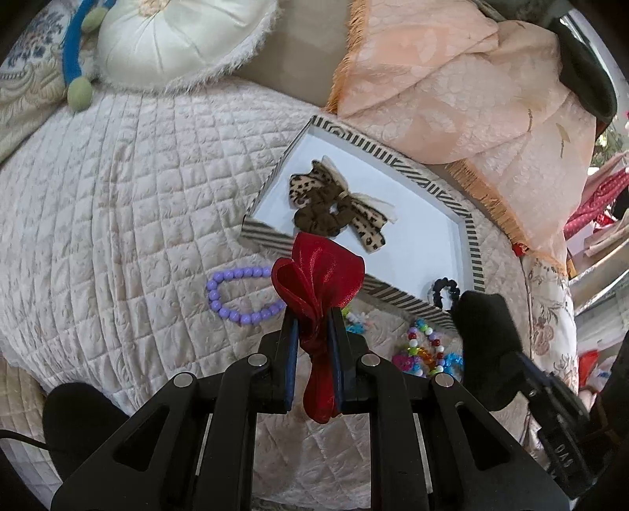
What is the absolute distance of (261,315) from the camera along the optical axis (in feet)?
0.648

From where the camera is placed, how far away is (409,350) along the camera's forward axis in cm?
23.3

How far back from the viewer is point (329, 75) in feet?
1.265

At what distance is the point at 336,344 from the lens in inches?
3.42

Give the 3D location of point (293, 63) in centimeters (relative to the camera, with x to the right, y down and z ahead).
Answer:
(-3.6, -40.1, 38.2)

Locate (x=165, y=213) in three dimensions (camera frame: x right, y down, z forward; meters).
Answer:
(-0.149, -0.045, 0.214)

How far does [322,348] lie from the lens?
0.111 m

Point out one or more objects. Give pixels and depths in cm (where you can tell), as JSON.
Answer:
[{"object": "peach fringed blanket", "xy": [452, 90], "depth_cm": 31.8}, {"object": "red satin bow", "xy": [315, 283], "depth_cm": 12.9}, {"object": "purple bead bracelet", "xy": [240, 295]}, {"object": "striped box", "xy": [469, 232], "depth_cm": 36.1}]

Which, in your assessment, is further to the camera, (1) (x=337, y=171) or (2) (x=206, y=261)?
(1) (x=337, y=171)

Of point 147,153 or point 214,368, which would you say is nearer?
point 214,368

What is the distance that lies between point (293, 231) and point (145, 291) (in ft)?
0.526

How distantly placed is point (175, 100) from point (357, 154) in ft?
1.048

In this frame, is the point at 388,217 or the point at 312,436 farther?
the point at 388,217

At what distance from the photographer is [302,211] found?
9.78 inches

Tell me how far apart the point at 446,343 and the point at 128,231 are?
0.390 m

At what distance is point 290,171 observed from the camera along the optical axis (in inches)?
11.58

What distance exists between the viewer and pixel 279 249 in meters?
0.233

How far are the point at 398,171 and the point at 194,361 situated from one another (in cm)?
37.8
